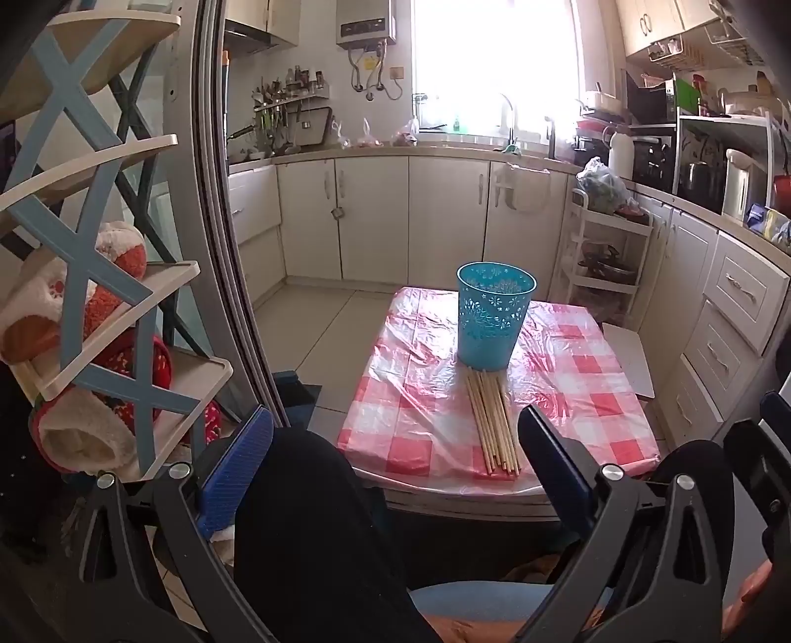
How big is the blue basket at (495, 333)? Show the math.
True size ≈ 19.2 cm
Edges: (496, 263), (497, 370)
Size in pixels = √((497 - 496)² + (370 - 263)²) = 107 px
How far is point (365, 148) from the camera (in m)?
1.267
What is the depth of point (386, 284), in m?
1.639
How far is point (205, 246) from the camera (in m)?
0.391
